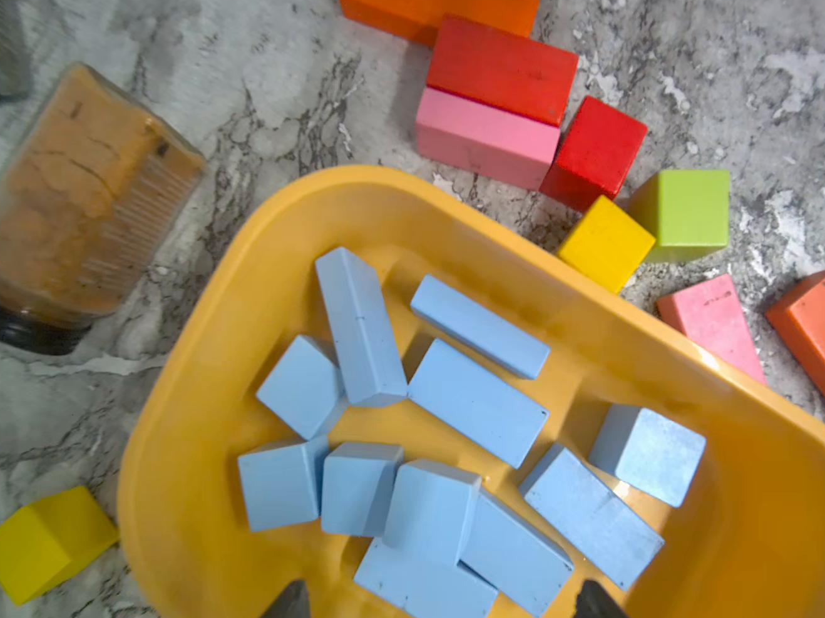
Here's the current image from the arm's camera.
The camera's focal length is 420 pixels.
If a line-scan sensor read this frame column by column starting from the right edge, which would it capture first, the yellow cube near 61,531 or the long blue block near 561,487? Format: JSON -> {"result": "the long blue block"}
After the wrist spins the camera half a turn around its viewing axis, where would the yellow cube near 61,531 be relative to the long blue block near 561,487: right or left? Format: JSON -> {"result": "right"}
